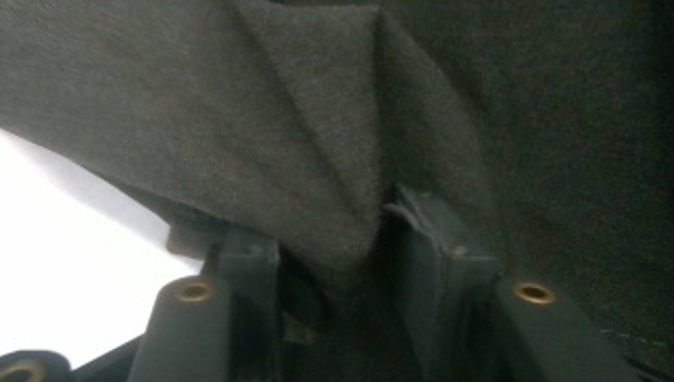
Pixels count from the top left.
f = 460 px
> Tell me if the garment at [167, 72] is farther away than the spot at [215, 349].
Yes.
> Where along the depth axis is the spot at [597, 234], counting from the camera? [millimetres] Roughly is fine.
118 mm.
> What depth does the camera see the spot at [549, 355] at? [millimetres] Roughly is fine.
63 mm.
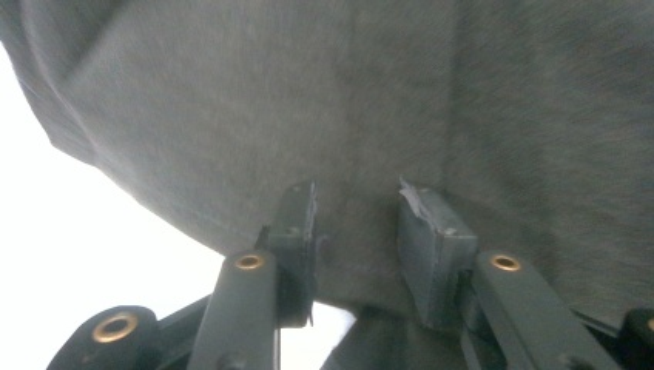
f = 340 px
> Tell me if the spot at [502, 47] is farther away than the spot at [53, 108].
No.
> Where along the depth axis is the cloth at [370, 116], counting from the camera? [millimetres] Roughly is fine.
114 mm.
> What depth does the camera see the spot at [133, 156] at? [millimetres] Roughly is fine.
162 mm.
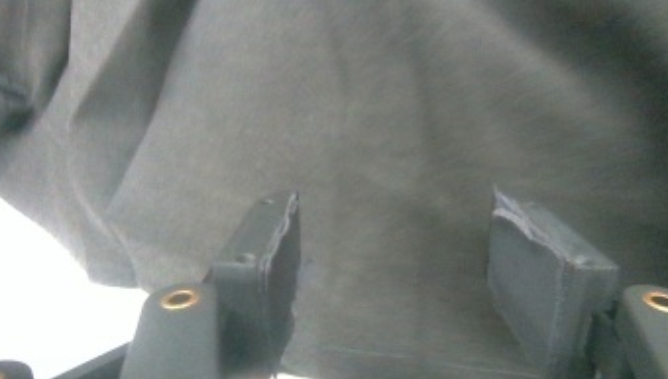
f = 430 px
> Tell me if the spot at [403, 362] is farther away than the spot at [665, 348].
Yes.
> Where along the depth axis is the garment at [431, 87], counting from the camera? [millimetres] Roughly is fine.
168 mm.
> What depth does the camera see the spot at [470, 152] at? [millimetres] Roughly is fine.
163 mm.
